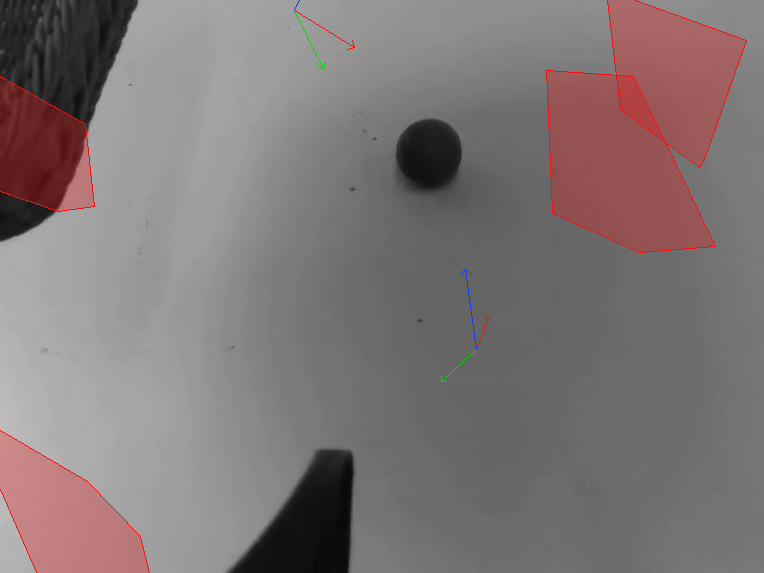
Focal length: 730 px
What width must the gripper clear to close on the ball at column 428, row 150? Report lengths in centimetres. 4.3 cm
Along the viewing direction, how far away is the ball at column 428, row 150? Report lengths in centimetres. 46.1 cm
